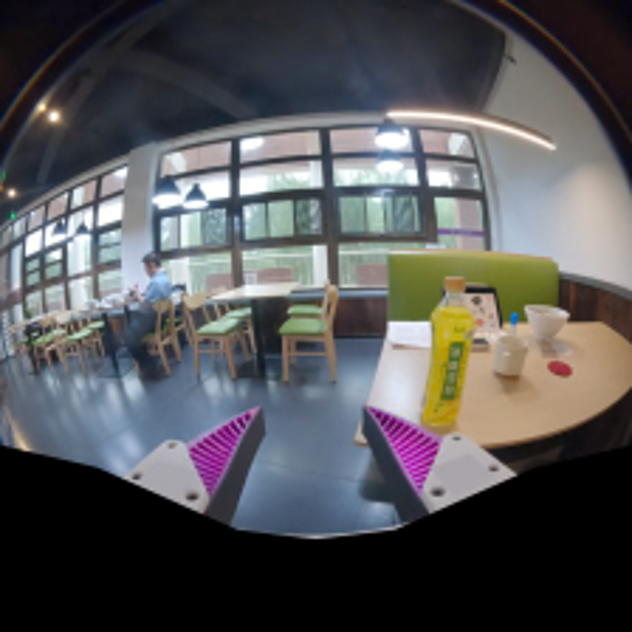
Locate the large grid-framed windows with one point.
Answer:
(311, 198)

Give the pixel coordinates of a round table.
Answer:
(579, 382)

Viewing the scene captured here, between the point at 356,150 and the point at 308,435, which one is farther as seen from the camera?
the point at 356,150

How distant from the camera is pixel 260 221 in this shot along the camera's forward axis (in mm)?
3232

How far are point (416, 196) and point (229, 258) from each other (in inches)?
109.28

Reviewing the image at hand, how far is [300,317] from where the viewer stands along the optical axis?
2639mm

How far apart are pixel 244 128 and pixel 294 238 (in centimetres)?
187.4

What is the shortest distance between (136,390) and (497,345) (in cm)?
258.3

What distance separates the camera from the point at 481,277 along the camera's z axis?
1.337 metres

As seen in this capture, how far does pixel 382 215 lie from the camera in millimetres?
3095

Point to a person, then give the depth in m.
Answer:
(153, 289), 1.880 m

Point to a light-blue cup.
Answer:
(545, 323)

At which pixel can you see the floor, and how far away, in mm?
(142, 410), 1505 mm

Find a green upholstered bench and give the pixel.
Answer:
[481, 283]

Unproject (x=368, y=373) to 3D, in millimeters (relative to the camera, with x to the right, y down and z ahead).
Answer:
(478, 560, 2256)

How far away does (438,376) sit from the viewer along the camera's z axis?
31.3 cm

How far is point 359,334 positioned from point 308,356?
34.31 inches

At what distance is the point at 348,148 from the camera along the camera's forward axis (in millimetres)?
2880

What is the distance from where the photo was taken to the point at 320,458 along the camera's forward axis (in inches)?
48.88

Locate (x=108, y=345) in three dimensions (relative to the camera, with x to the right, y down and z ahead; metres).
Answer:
(-2.373, 0.352, 2.001)

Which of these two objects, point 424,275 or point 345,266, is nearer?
point 424,275

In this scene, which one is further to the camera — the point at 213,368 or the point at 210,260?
the point at 210,260

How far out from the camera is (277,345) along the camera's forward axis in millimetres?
2998
